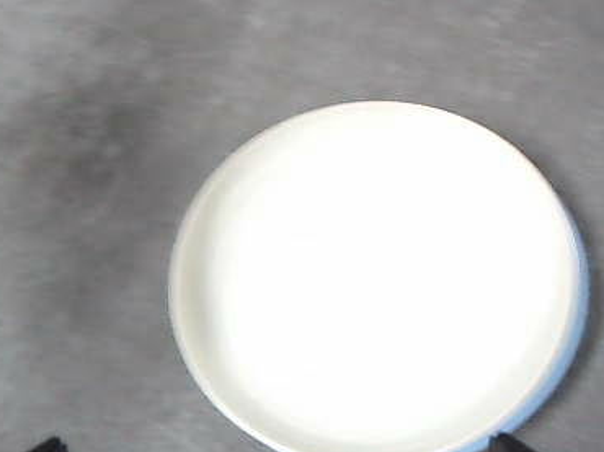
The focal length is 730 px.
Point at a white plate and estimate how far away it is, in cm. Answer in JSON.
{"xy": [379, 270], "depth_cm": 40.2}
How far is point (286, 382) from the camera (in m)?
0.39
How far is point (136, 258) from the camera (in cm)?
44.9
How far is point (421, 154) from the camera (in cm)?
41.9
